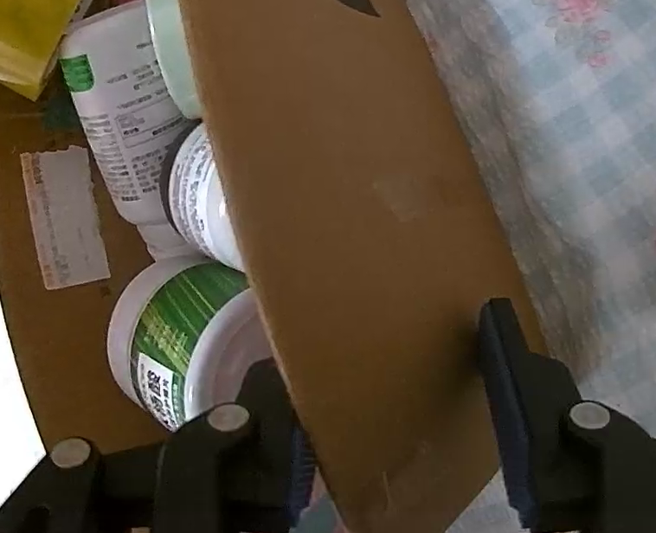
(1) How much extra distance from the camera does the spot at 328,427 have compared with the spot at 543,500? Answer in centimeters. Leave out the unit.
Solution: 2.1
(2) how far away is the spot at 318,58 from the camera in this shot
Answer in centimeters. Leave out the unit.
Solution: 12.0
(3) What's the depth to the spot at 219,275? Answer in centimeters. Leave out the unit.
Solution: 16.8
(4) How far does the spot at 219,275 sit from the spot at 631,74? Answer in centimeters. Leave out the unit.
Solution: 14.3
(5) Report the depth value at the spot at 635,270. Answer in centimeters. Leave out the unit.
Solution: 13.9
